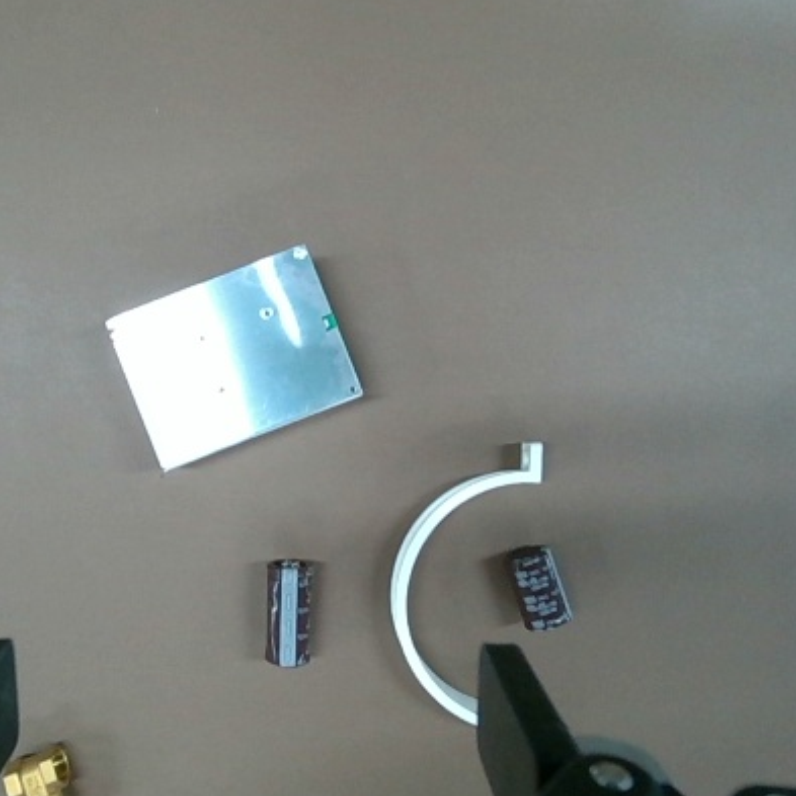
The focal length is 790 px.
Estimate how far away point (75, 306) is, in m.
0.514
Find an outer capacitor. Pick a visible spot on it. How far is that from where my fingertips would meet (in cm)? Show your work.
Where the fingertips would meet: at (246, 686), depth ≈ 16.4 cm
Outer capacitor: at (290, 614), depth ≈ 48.4 cm
Forward = object depth − fingertip depth = 48.4 − 16.4 = 32.0 cm
Right of the fingertips ≈ 0.7 cm
Down from the fingertips ≈ 7.7 cm
Straight-line distance = √(forward² + right² + down²) = √(32.0² + 0.7² + 7.7²) = 32.9 cm
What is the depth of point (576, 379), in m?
0.513
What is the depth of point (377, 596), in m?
0.513
